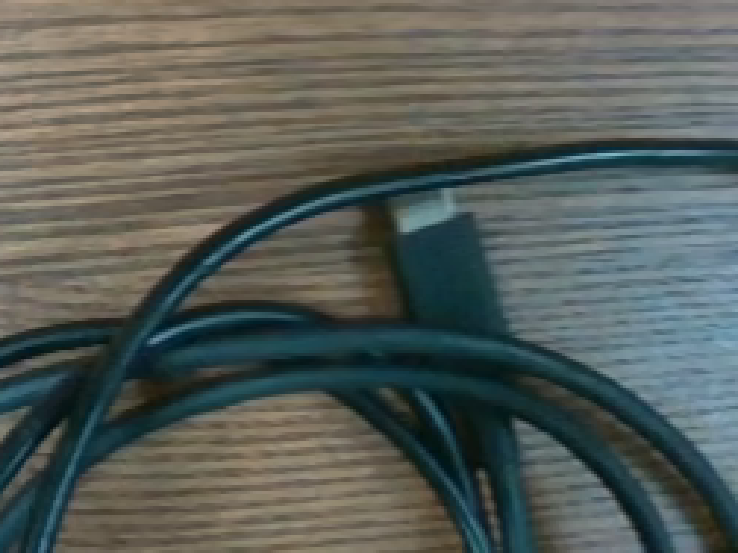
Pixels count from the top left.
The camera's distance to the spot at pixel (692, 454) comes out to 5.7 in.
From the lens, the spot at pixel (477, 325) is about 5.3 in away.
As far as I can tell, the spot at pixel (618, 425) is 5.8 in from the camera.
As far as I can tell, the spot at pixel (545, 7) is 5.6 in from the camera.
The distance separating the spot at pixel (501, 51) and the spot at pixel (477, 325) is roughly 1.5 in.
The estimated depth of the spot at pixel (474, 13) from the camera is 5.4 in.
